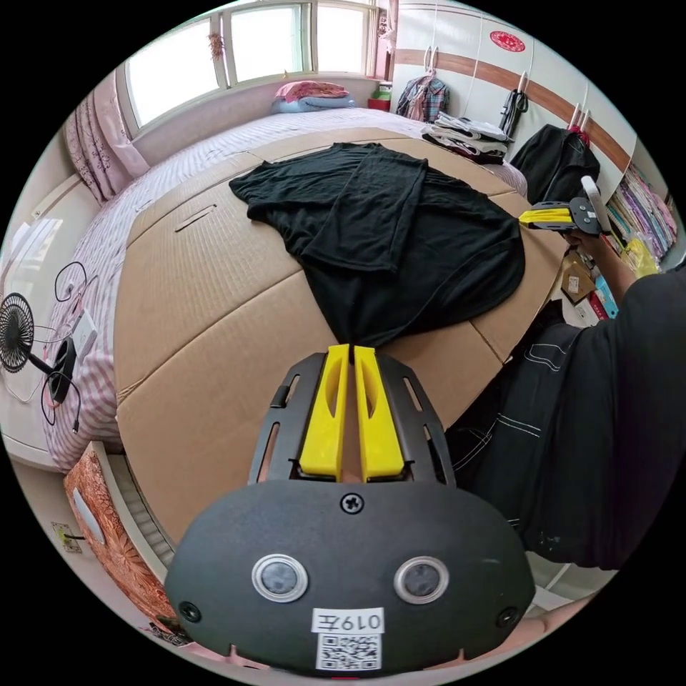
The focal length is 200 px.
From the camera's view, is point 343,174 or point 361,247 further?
point 343,174

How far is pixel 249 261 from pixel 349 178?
1.018 ft

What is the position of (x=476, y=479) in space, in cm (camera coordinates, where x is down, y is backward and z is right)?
(18.5, -21.0, 18.2)

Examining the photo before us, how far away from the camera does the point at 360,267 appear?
26.0 cm

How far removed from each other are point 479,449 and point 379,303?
0.250m

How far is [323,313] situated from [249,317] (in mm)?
100

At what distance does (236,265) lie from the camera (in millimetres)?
282

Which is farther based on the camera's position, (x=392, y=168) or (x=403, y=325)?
(x=392, y=168)

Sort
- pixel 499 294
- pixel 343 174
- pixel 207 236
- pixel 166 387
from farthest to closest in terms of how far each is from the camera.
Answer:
pixel 343 174 > pixel 207 236 > pixel 499 294 > pixel 166 387

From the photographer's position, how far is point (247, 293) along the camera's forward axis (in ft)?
0.857

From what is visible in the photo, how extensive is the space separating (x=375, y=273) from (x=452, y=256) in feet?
0.486

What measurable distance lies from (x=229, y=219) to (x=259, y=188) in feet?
0.423

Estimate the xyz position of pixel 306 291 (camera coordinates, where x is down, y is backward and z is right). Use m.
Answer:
(-0.075, -0.262, -0.054)

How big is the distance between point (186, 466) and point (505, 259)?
60.3 cm

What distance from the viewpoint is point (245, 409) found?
206 millimetres

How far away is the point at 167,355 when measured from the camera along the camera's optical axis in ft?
0.742

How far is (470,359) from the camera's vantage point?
0.780 feet

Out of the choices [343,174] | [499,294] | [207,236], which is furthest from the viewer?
[343,174]

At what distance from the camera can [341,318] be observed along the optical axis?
0.789 feet

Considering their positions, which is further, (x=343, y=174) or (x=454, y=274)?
(x=343, y=174)

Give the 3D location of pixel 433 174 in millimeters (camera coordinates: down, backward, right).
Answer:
(-466, -393, 236)

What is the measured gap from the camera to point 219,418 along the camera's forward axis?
20.0cm

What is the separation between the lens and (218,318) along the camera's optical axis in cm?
24.8
